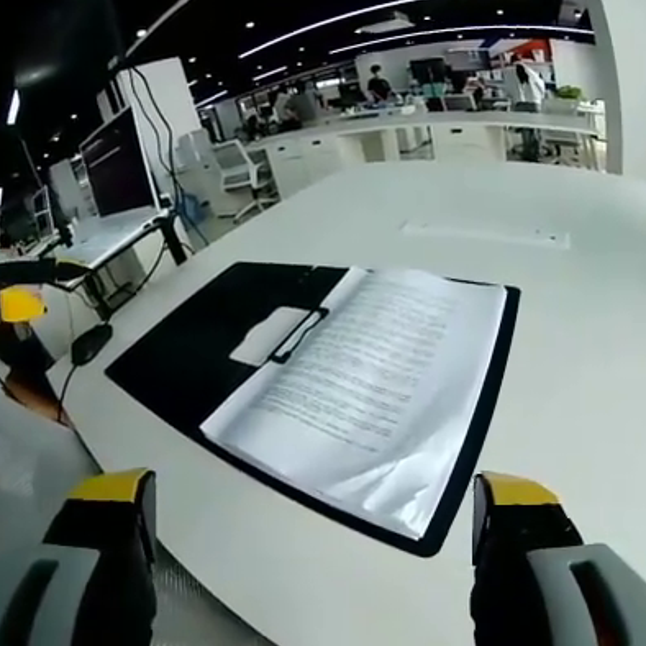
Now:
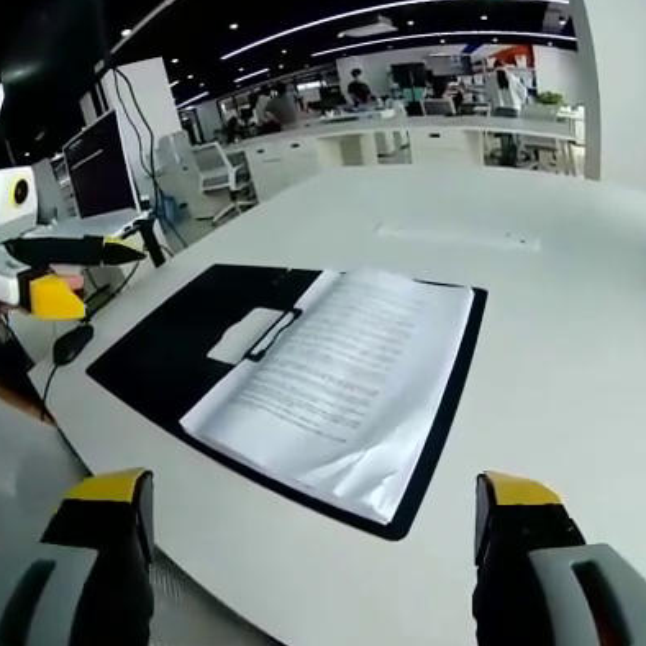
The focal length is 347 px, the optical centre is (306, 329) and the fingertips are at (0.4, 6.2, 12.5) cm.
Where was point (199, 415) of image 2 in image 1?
[220, 420]
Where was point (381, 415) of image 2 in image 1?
[413, 422]
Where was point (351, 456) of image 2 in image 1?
[382, 467]
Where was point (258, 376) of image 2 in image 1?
[282, 379]
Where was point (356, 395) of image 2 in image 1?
[387, 401]
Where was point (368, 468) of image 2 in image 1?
[399, 480]
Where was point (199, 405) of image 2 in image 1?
[220, 410]
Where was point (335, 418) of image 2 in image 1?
[365, 426]
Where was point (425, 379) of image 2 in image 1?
[459, 384]
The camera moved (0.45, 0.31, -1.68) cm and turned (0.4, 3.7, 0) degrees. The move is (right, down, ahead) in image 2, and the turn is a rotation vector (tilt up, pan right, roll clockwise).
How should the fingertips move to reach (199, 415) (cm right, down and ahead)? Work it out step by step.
In image 1: (220, 420)
Lens distortion: small
With the camera's turn undone = (220, 420) rotated by (-0.4, -3.7, 0) degrees = (196, 424)
Disparity in y = 424 - 415 = 9 px, too small to triangulate
Estimated depth: about 31.6 cm
Right of the camera: about -10.4 cm
Down from the camera: about 8.4 cm
From the fingertips = (right, down, depth) - fingertips = (-10.4, 8.4, 31.6) - (0.4, 6.2, 12.5) = (-10.8, 2.2, 19.1) cm
Would the fingertips close on that exact spot? no
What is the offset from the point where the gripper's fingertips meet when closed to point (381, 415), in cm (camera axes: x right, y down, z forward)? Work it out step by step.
In image 1: (413, 422)
Lens distortion: small
With the camera's turn undone = (413, 422) rotated by (-0.4, -3.7, 0) degrees = (389, 423)
Disparity in x = 389 - 381 = 8 px, too small to triangulate
Estimated depth: about 26.9 cm
Right of the camera: about 6.0 cm
Down from the camera: about 6.9 cm
From the fingertips = (right, down, depth) - fingertips = (6.0, 6.9, 26.9) - (0.4, 6.2, 12.5) = (5.6, 0.7, 14.4) cm
Would the fingertips close on that exact spot? no
